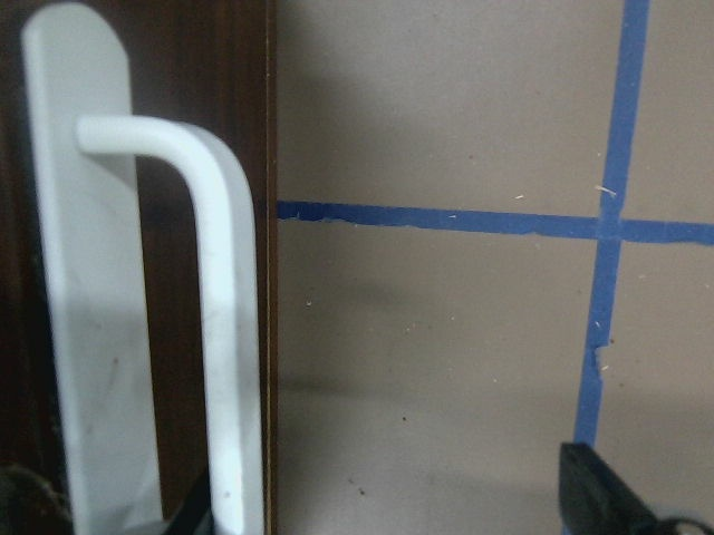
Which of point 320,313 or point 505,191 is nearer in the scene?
point 505,191

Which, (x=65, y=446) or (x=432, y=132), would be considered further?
(x=432, y=132)

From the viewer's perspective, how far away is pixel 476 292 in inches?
9.92

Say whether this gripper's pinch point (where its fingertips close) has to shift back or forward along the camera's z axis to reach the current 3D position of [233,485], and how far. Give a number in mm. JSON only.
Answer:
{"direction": "back", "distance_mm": 53}

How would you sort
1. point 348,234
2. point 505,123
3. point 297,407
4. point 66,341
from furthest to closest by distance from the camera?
point 297,407
point 348,234
point 505,123
point 66,341

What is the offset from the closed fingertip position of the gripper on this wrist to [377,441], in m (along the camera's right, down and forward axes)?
(-0.003, 0.036, 0.119)

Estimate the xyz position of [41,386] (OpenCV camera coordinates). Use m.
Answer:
(-0.072, 0.027, 0.115)

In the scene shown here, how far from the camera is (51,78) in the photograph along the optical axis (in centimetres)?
10.7

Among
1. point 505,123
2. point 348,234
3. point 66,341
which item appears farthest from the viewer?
point 348,234

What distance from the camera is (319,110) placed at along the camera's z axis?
254mm

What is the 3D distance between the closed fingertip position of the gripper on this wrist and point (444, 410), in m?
0.112

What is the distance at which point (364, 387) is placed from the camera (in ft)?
0.901

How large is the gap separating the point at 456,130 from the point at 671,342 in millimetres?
138

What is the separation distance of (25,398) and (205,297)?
51 millimetres

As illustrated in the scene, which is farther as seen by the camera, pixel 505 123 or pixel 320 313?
pixel 320 313

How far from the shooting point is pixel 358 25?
24.3 centimetres

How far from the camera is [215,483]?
10.7 centimetres

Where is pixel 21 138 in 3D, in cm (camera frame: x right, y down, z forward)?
(-7.1, -2.6, 10.7)

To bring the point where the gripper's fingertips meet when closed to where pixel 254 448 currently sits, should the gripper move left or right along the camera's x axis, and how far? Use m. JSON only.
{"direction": "left", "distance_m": 0.034}

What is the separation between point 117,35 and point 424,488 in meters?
0.250

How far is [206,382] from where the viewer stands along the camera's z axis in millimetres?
105

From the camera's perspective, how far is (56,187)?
0.108 m

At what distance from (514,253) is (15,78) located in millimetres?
203

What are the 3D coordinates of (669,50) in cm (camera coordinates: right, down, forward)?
(12.9, -9.0, 21.5)

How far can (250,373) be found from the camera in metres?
0.107
